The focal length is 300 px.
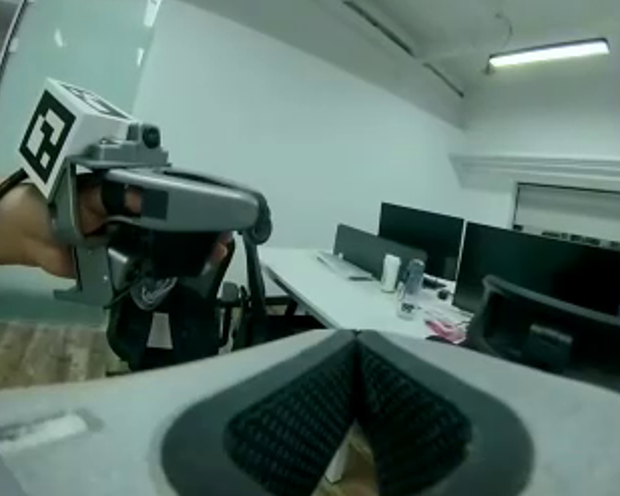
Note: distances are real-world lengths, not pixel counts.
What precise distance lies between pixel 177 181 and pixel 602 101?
4809mm

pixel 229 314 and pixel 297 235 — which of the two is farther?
pixel 297 235

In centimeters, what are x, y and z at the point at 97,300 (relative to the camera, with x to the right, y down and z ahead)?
(-16.1, 4.5, 21.7)

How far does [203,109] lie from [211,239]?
2.658 meters

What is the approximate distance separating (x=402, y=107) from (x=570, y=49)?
7.285 feet

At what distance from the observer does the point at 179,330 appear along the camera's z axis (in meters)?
1.400

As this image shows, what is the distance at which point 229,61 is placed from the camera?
2438mm

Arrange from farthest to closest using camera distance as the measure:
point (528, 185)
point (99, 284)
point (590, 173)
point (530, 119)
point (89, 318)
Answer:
1. point (528, 185)
2. point (530, 119)
3. point (590, 173)
4. point (89, 318)
5. point (99, 284)

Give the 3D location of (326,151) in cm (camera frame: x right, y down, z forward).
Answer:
(15.9, -103.3, 316.1)

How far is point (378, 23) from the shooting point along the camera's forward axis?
3199 millimetres

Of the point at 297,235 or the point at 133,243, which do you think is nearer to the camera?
the point at 133,243

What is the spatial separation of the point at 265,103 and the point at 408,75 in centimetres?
228.7

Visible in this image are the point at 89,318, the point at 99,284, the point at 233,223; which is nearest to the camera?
the point at 233,223

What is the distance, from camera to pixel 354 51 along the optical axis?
3.101 m

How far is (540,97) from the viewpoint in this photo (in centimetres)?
322.9

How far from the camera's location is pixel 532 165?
3.268 m

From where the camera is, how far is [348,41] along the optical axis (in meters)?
3.031

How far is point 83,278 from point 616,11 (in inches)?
166.76

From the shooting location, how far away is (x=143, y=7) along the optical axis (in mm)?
1932

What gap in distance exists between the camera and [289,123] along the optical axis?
9.451 feet

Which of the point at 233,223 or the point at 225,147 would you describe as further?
the point at 225,147

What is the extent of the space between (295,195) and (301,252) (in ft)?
2.938

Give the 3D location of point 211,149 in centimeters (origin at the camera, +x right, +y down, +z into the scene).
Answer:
(-88.5, -83.2, 255.5)
